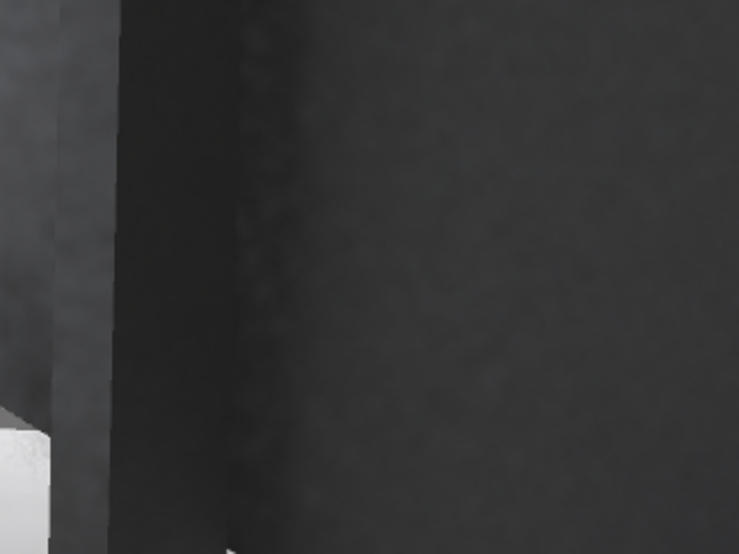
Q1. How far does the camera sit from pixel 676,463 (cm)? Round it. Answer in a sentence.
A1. I'd say 32 centimeters.

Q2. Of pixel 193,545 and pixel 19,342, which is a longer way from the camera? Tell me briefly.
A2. Pixel 19,342.

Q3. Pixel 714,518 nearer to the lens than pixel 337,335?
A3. Yes.

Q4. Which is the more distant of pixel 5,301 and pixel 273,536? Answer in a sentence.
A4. It's pixel 5,301.

